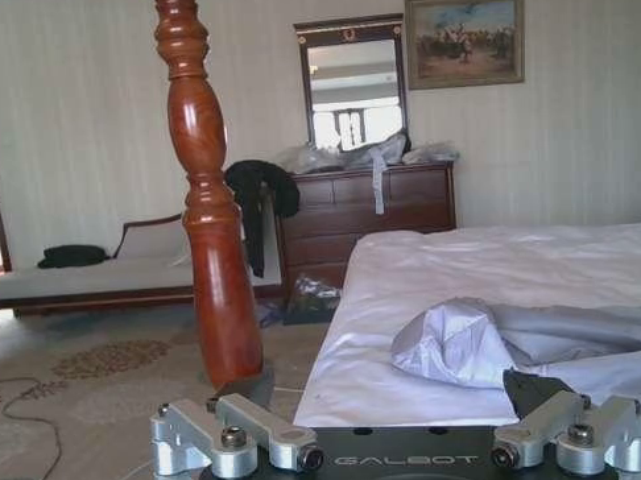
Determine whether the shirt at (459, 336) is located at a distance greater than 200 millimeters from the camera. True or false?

True.

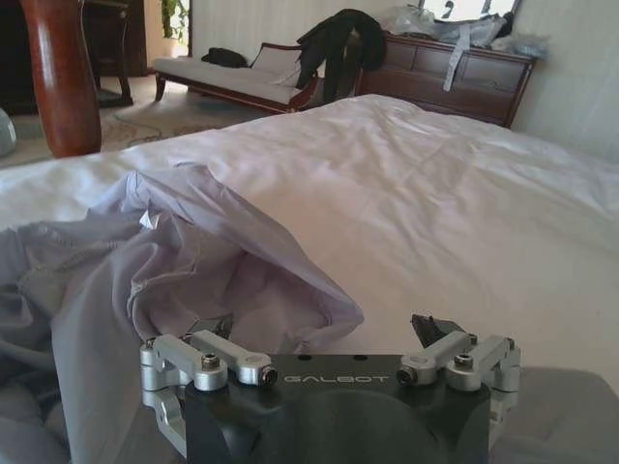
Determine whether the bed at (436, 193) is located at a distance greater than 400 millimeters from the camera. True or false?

True.

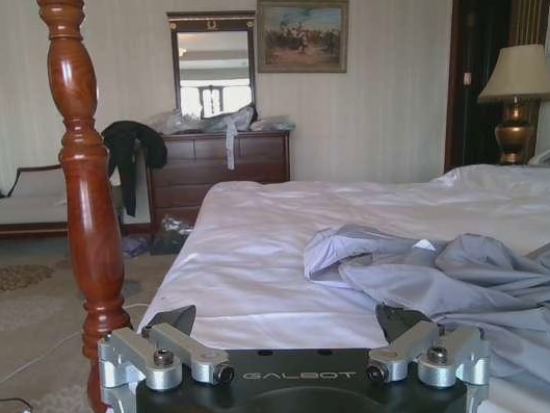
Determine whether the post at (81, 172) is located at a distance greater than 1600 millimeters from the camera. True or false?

False.

